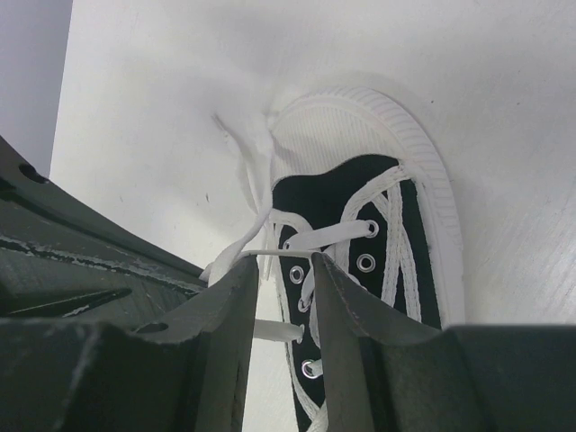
[request] Report the depth value at the surface at (160,35).
1: 3.1 inches
2: 6.2 inches
3: 12.3 inches
[reply] 3: 12.3 inches
[request] Report the depth value at the surface at (269,351).
1: 20.0 inches
2: 10.2 inches
3: 5.2 inches
[reply] 2: 10.2 inches
[request] Report the depth value at the surface at (298,123).
1: 7.4 inches
2: 31.0 inches
3: 15.1 inches
4: 63.4 inches
[reply] 1: 7.4 inches
[request] Report the depth value at the surface at (87,241).
1: 2.0 inches
2: 4.5 inches
3: 9.8 inches
[reply] 2: 4.5 inches
[request] Report the depth value at the surface at (417,121).
1: 2.0 inches
2: 7.5 inches
3: 14.7 inches
4: 3.8 inches
[reply] 2: 7.5 inches
[request] Report the depth value at the surface at (86,66).
1: 33.7 inches
2: 15.5 inches
[reply] 2: 15.5 inches
[request] how far away is the surface at (66,302) from the camera in this shot
1: 8.9 inches
2: 4.6 inches
[reply] 2: 4.6 inches
